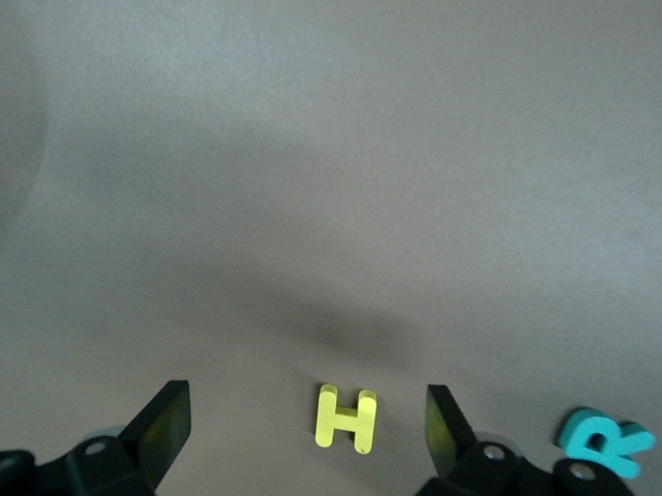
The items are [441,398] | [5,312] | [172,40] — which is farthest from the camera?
[5,312]

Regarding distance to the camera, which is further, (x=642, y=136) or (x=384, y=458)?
(x=384, y=458)

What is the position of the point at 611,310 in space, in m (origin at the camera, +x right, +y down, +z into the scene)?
(0.129, 0.027, 0.185)

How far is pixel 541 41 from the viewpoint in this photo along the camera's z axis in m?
0.17

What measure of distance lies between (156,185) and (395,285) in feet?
0.43

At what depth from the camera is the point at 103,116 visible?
20.3 centimetres

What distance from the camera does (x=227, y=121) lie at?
7.67 inches

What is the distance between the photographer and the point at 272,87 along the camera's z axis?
0.622 feet

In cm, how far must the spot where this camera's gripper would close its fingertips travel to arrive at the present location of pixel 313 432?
6.0

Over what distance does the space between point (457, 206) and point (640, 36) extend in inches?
3.96

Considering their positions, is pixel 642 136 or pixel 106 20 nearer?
pixel 642 136

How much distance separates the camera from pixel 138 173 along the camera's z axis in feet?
0.67

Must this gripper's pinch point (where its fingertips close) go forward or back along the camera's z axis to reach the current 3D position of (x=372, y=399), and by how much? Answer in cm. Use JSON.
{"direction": "forward", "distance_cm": 3.3}

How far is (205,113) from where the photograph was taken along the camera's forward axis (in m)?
0.20

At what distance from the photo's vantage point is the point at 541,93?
0.17 meters

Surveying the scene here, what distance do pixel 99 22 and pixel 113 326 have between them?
6.15 inches

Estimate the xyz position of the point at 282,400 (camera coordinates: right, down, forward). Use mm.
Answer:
(-27, 79, 213)

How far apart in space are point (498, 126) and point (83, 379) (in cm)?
25.8

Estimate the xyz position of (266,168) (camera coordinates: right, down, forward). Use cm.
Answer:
(-3.3, -4.1, 19.6)

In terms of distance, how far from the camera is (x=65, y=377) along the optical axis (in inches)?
9.02

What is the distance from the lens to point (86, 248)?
215mm

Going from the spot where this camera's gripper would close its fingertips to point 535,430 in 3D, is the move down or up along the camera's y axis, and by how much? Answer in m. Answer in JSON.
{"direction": "down", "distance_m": 0.026}

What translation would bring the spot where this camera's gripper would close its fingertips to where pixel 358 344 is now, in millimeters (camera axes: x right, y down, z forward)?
(23, -16, 39)

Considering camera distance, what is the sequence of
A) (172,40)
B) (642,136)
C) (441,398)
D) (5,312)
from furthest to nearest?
(5,312)
(172,40)
(642,136)
(441,398)

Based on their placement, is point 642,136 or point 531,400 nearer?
point 642,136

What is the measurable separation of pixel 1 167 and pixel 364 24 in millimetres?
205

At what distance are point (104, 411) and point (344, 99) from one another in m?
0.22
